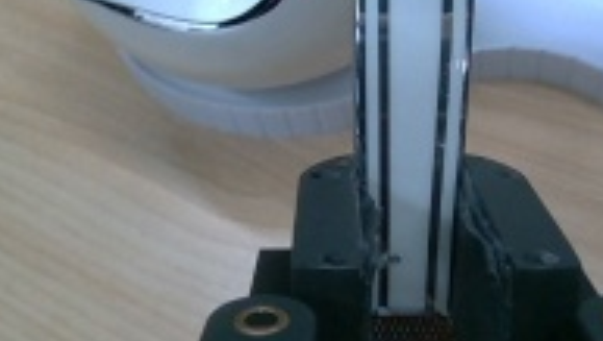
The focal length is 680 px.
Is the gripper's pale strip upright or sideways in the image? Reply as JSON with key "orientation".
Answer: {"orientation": "upright"}
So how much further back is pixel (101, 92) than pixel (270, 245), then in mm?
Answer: 52 mm
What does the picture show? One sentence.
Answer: A close view of a dark gripper over a light wooden surface, with a rounded white object and a pale ribbed band behind it.
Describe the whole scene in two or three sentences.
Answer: A dark gripper with a pale strip running up its middle reaches in from the bottom of the view, over a light wood-grain surface. Behind it is a smooth, rounded white object with a shiny, dark-edged top, partly cut off by the frame. A pale grey, ribbed curved band runs beneath the white object, and a similar ribbed edge shows on the right.
